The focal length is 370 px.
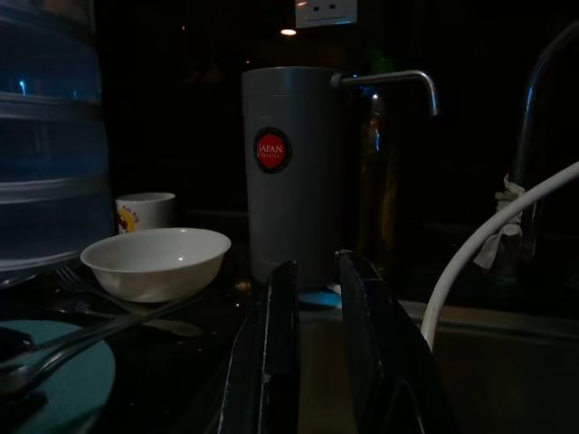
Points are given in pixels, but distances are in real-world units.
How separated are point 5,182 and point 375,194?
44.6cm

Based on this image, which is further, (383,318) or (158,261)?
(158,261)

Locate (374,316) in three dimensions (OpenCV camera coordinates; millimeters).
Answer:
(18, 23, 75)

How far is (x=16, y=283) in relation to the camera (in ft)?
1.342

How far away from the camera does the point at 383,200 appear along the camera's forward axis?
43.8 centimetres

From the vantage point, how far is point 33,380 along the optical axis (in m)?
0.243

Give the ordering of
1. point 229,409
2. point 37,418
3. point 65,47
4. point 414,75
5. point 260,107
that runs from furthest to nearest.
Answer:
1. point 65,47
2. point 260,107
3. point 414,75
4. point 37,418
5. point 229,409

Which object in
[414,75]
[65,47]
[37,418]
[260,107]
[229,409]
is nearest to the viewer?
[229,409]

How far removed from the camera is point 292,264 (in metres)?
0.102

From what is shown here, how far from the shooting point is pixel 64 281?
1.388 feet

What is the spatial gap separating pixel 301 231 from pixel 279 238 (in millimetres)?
27

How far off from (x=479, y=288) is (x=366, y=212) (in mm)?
152

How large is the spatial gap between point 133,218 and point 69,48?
0.241 metres

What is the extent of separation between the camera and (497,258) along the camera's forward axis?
1.366 ft

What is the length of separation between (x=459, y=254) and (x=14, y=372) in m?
0.349

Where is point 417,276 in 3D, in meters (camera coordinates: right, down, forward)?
(0.164, 0.087, 0.460)

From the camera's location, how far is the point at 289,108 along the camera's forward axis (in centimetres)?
38.1

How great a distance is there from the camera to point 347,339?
3.32 inches

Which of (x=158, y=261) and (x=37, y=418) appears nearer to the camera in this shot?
(x=37, y=418)

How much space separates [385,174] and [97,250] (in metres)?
0.345

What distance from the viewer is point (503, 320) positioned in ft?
1.294

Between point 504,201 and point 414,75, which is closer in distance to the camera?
point 414,75

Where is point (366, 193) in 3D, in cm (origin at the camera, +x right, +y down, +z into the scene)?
(9.3, -1.6, 43.4)
